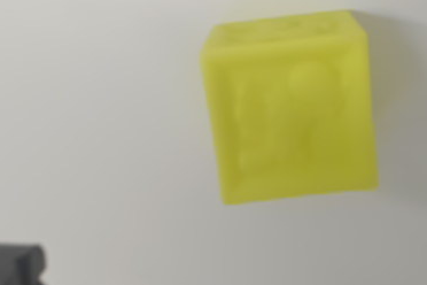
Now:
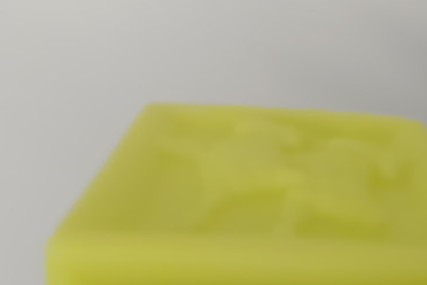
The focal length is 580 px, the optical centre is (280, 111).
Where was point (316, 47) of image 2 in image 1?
hidden
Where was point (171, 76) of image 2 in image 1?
[159, 125]
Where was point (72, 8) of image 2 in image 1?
[21, 63]
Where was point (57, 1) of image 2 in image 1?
[1, 58]
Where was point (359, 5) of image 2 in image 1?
out of view
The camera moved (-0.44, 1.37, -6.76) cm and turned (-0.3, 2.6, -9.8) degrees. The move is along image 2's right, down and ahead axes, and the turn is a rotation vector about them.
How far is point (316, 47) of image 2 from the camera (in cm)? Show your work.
Same point in image 1: hidden, so can't triangulate
Depth by eye ≈ 30.4 cm
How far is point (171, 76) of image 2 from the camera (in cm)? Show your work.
Same point in image 1: (159, 125)
Lens distortion: small
Corrected for the turn = (159, 125) rotated by (0.3, -2.6, 9.8) degrees = (131, 99)
Parallax in x = 131 - 171 = -40 px
Pixels from centre = 131 - 280 = -149 px
Depth = (focal length × move right - pixels from centre × move ahead) / parallax = (580 × (-0.44) - (-149) × (-6.76)) / (-40) = (-255.2 - 1007.24) / (-40) = -1262.44 / (-40) = 31.6 cm
